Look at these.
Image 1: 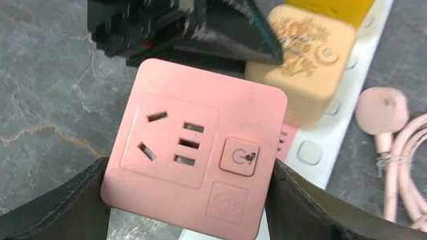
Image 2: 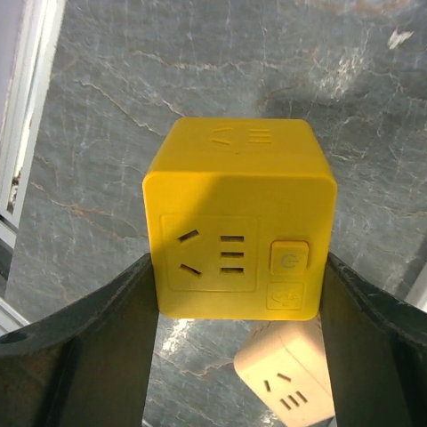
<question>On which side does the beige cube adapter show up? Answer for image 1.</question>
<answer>right</answer>
